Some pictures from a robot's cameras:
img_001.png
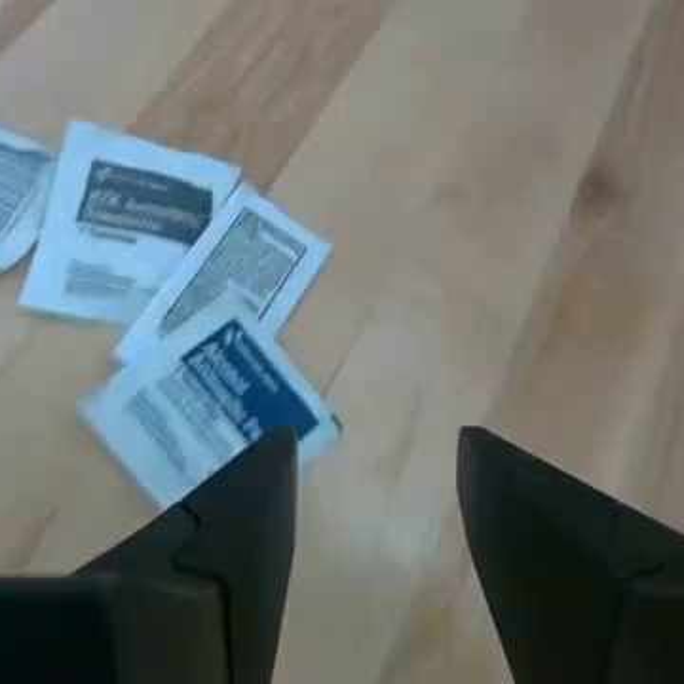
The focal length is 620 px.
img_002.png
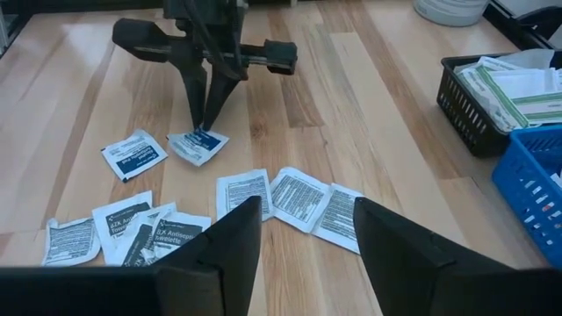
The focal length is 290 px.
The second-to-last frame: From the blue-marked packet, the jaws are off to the right as seen in the photo.
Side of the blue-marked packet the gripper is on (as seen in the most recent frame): right
